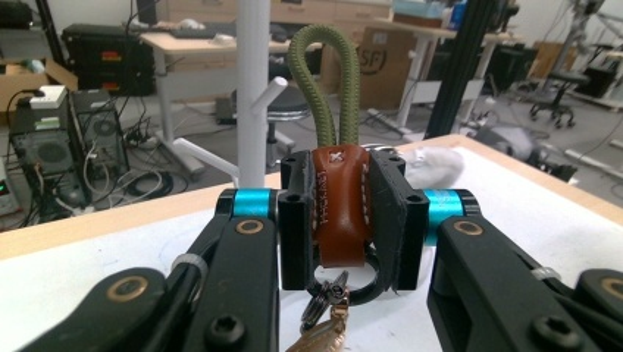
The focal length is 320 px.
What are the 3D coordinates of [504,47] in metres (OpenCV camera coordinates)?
(2.128, -1.421, 3.492)

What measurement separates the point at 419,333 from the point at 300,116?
0.954 meters

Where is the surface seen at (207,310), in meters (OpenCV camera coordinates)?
(-0.017, 0.022, 0.052)

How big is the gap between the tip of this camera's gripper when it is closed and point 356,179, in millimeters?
10

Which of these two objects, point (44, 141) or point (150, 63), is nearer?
point (44, 141)

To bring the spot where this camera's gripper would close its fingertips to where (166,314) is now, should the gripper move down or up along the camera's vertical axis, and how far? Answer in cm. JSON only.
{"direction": "down", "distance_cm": 1.7}

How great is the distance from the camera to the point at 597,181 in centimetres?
218.7

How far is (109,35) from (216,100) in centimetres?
78.9

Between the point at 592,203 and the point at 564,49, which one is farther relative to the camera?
the point at 564,49

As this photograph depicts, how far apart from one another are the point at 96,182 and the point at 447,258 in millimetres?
1665

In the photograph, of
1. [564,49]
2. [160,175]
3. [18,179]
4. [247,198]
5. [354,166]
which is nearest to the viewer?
[247,198]

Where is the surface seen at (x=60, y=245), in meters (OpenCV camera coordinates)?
(-0.265, 0.074, 0.334)

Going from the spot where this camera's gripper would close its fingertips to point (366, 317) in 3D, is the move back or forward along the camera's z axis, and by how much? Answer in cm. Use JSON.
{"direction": "forward", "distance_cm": 18.7}

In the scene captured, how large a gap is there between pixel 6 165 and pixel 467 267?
5.341 ft

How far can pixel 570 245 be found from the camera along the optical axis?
43.0cm

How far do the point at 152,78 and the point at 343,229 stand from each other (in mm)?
2665

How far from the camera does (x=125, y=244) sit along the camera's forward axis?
0.344 m

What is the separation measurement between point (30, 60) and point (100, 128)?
1041 millimetres

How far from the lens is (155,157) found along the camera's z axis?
5.698ft

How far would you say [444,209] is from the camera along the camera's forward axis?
0.280 feet

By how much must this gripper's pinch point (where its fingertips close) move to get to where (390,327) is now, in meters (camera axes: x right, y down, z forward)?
(0.063, 0.133, 0.181)

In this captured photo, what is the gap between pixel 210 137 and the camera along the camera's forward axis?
2024 mm

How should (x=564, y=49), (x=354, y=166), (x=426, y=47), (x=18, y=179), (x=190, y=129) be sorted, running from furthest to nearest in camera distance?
(x=564, y=49)
(x=426, y=47)
(x=190, y=129)
(x=18, y=179)
(x=354, y=166)

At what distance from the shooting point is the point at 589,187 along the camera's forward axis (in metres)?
2.106

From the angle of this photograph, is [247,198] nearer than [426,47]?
Yes

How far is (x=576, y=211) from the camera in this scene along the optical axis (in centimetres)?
50.5

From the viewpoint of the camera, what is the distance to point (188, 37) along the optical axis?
1.370 meters
